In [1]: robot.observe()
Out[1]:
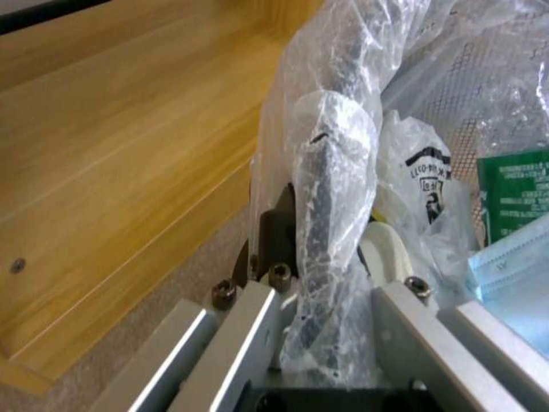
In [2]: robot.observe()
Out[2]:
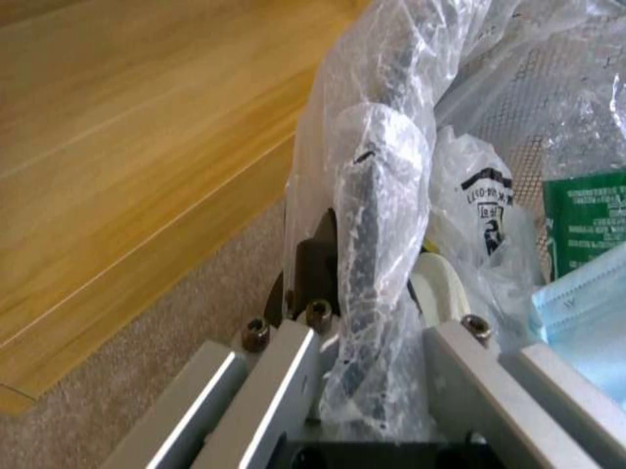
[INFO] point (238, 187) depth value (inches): 14.3
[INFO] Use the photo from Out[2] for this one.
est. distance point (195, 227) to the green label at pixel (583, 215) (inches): 12.4
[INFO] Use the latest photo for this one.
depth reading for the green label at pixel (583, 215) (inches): 6.2
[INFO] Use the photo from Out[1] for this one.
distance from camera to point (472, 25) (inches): 6.2
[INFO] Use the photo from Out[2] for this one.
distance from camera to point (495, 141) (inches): 7.7
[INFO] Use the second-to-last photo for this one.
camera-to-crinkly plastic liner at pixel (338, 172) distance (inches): 4.1
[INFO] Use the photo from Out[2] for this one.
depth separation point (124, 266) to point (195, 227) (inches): 1.7
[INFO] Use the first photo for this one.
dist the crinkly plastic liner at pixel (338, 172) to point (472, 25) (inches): 4.9
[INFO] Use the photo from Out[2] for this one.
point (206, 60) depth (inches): 16.6
